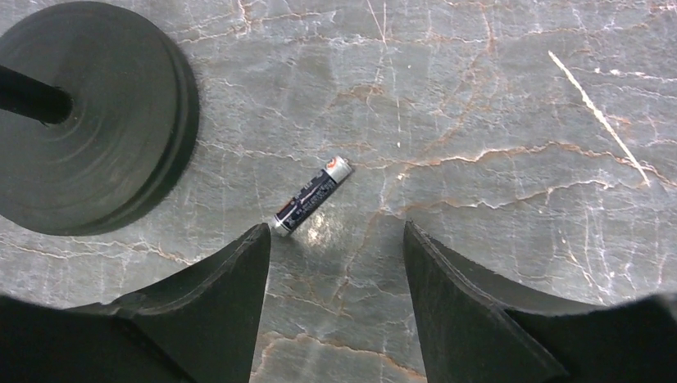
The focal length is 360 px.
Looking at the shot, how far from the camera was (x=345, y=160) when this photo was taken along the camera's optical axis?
160 millimetres

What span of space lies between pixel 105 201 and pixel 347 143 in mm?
109

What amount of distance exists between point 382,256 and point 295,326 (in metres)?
0.049

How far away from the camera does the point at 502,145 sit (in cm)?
15.5

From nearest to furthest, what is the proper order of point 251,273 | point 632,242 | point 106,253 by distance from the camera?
1. point 251,273
2. point 632,242
3. point 106,253

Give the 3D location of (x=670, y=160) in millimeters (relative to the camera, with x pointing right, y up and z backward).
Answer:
(139, 13, -147)

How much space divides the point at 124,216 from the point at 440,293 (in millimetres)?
141

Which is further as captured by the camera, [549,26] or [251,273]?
[549,26]

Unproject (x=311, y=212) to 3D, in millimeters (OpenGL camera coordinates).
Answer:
(-12, -9, -159)

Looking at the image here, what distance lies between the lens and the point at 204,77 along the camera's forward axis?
0.174m

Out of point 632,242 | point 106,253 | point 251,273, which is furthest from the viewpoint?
point 106,253

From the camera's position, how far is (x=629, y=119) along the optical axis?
0.150 meters

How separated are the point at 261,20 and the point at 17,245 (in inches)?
6.45

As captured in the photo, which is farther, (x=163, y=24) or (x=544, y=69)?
(x=163, y=24)

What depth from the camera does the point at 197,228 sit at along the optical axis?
0.165 m

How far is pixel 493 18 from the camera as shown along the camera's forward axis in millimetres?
162

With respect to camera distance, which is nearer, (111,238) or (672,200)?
(672,200)

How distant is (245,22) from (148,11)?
5.4cm

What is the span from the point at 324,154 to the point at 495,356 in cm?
11.6

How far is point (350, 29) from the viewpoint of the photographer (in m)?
0.169

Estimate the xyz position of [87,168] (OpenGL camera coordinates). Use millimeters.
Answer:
(-111, 10, -155)

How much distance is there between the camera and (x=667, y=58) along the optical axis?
0.152m

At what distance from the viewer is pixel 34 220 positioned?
0.158 meters
